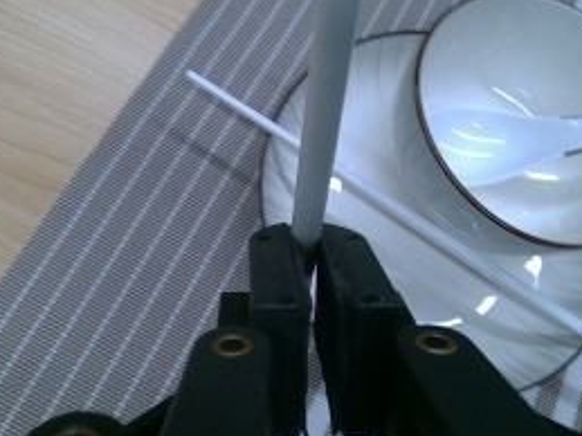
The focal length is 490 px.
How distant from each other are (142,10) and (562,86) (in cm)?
21.6

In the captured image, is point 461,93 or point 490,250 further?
point 461,93

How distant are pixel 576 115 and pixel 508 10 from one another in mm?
61

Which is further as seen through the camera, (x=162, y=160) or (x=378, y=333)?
(x=162, y=160)

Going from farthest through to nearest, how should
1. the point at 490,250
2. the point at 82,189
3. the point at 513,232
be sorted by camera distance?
the point at 82,189 → the point at 490,250 → the point at 513,232

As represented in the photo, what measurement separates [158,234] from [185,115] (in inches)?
2.54

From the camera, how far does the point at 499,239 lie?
196 millimetres

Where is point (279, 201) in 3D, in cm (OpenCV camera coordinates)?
(-0.6, -0.8, 23.0)

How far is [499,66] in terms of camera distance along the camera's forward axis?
240 millimetres

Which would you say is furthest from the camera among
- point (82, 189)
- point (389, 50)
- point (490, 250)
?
point (389, 50)

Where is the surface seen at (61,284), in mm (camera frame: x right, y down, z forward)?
(-105, 30, 216)

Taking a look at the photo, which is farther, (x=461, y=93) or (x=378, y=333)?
(x=461, y=93)

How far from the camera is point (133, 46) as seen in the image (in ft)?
0.84

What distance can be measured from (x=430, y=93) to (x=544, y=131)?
0.05 meters

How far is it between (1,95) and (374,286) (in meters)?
0.23

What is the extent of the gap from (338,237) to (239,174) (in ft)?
0.52

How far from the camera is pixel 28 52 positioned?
24.2 centimetres

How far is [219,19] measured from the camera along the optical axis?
27.0cm

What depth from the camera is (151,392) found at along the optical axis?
0.21m

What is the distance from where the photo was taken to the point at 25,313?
0.21 meters

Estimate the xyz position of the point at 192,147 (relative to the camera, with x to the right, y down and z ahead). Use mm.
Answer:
(-51, -36, 247)

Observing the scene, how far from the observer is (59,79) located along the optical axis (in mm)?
242

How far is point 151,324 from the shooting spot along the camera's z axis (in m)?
0.22
